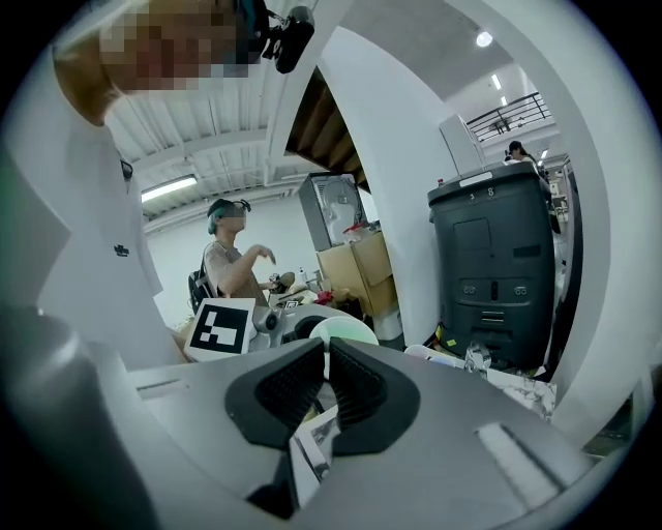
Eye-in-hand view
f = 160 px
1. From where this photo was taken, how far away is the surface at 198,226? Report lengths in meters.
2.391
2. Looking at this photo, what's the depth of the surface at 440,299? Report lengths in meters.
0.927
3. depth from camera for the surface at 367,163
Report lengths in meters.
0.745
